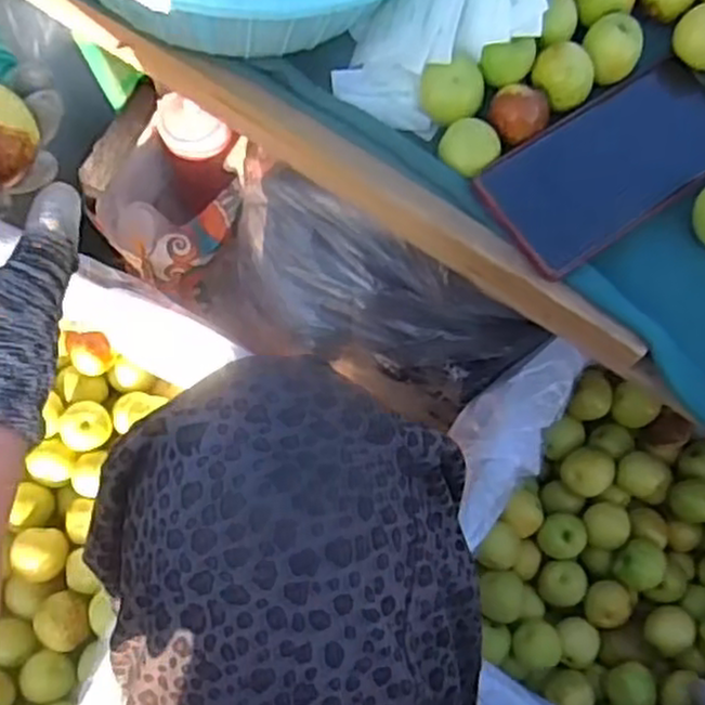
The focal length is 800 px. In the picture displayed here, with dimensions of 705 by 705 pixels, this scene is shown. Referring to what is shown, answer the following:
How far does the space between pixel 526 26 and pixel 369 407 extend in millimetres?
253

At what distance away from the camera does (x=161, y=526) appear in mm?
312

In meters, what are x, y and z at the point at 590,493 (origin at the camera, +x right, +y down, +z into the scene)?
(0.179, 0.106, 0.584)

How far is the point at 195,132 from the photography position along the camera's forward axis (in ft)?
2.267

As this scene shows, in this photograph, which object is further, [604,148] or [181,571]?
[604,148]

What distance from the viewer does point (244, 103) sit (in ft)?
1.634

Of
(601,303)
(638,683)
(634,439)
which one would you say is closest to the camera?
(601,303)

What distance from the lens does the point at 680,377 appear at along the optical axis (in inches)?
17.87

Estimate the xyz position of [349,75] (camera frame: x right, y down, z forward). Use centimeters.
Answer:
(-0.1, -16.1, 49.4)

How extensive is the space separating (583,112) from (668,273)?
10.8cm

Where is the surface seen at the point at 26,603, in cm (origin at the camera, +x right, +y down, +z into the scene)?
(-25.7, 20.0, 62.7)

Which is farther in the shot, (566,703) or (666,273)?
(566,703)

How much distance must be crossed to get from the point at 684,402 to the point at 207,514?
292 mm

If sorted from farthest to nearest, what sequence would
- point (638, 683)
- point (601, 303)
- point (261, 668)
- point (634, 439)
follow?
point (634, 439)
point (638, 683)
point (601, 303)
point (261, 668)

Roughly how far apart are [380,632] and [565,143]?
0.309 m

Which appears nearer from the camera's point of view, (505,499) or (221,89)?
(221,89)

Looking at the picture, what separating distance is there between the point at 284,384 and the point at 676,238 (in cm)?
27.4

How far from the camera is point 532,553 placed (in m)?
0.585

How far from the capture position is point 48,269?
1.112 ft

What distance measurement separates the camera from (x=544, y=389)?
1.897 feet

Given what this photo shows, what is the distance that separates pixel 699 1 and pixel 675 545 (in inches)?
14.63

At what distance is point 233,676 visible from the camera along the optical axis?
0.989 ft

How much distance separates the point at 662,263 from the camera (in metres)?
0.472
